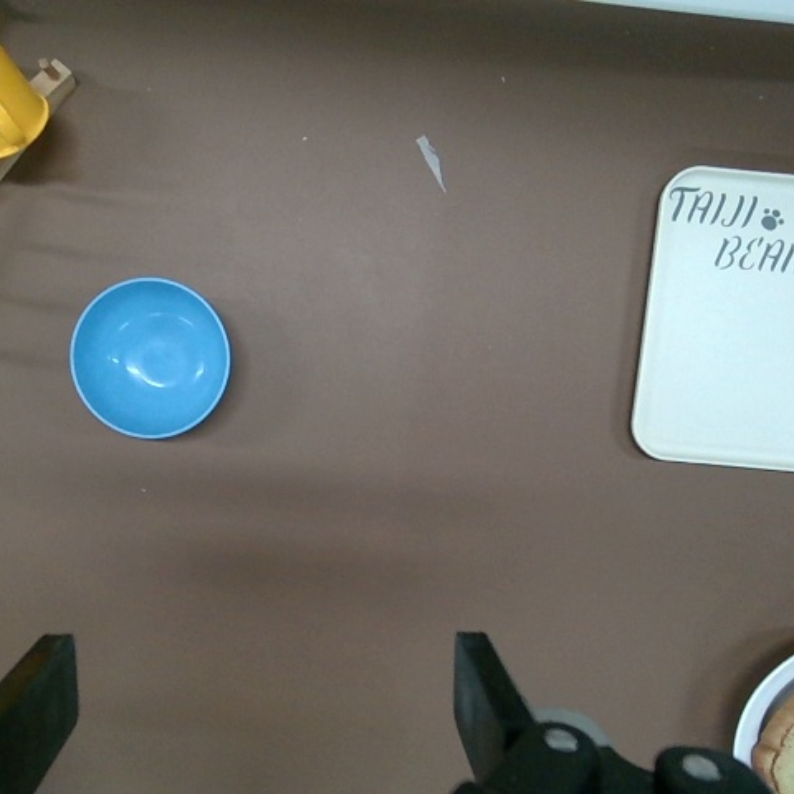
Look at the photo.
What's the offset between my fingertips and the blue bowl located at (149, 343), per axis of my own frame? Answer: 13.1 centimetres to the left; 8.1 centimetres up; 41.3 centimetres forward
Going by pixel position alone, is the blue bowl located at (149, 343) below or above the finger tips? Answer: above
